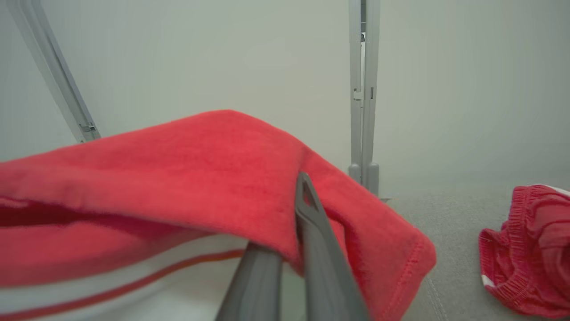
how far away is the spot seen at (200, 53) from the camera in this shot
Round it.
Approx. 68cm
Distance to the spot at pixel (90, 135) exceeds distance to the spot at pixel (376, 56) by how much? Round it.
Approx. 15cm
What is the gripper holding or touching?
The gripper is holding a piece of red fabric.
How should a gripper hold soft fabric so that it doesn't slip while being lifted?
Pinch it firmly
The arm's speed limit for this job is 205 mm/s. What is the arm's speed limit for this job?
205 mm/s
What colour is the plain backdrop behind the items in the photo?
Pale grey or off-white
Which of the spot at pixel (336, 96) and the spot at pixel (498, 302) is at the front, depth-wise?
The spot at pixel (498, 302)
